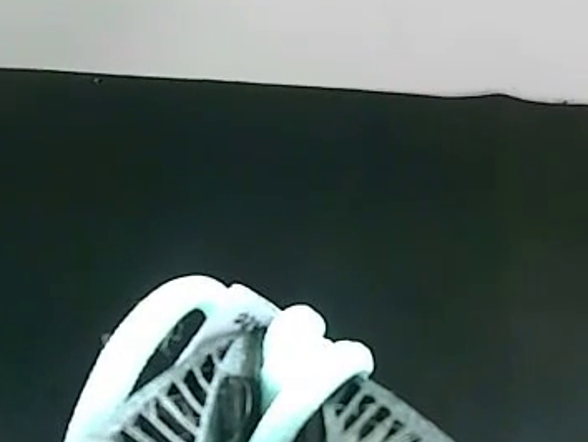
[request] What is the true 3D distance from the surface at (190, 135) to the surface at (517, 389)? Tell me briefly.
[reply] Just about 11.2 inches.
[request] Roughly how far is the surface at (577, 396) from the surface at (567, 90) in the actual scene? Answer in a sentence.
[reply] The distance is about 9.6 inches.
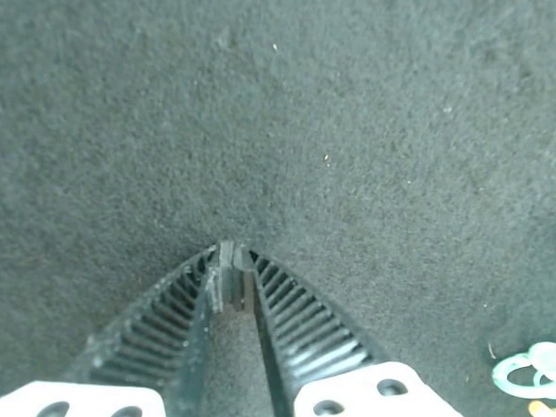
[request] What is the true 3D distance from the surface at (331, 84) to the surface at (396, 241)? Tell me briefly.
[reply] Just about 2.3 inches.
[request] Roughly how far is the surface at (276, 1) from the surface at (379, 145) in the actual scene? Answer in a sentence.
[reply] The distance is about 2.3 inches.
